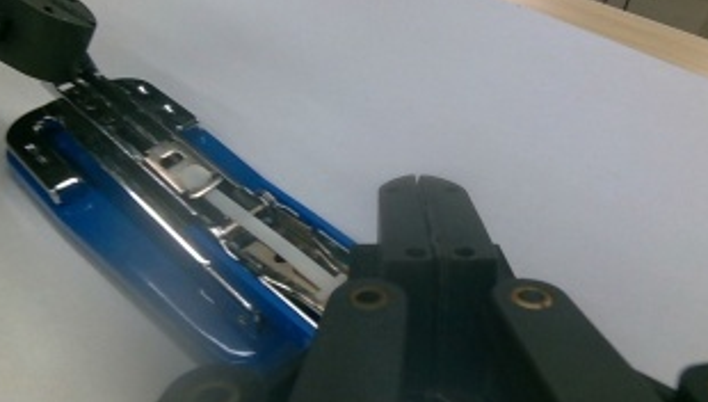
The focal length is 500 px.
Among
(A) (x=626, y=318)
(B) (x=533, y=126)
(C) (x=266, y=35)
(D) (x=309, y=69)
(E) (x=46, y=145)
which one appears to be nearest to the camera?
(A) (x=626, y=318)

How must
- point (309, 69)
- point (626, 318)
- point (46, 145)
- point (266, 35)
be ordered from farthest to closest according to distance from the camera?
1. point (266, 35)
2. point (309, 69)
3. point (46, 145)
4. point (626, 318)

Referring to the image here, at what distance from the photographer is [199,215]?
0.422ft

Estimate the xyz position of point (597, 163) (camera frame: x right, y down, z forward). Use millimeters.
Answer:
(97, -15, 193)

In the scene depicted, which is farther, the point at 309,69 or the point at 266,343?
the point at 309,69

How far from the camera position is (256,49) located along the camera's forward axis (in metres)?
0.247

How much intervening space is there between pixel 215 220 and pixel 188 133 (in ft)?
0.196

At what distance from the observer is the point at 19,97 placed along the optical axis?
21.3 cm

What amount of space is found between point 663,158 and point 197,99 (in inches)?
7.72

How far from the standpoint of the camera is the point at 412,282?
0.258 feet

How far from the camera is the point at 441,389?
0.080m

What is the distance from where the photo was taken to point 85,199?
157 millimetres

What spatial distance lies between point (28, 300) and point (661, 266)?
0.193 metres

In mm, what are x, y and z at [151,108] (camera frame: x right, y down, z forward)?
(-72, -33, 179)

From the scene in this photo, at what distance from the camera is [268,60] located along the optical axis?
9.42 inches

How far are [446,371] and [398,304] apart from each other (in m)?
0.021

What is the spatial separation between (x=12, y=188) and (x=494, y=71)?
0.674 feet

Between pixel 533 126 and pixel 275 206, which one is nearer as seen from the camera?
pixel 275 206

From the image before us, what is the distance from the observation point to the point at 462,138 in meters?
0.201

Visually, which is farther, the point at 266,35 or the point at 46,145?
the point at 266,35

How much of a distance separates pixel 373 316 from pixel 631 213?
14.7 centimetres

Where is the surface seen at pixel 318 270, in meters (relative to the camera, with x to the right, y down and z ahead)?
(-0.008, 0.016, 0.115)

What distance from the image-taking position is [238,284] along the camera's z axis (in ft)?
0.398
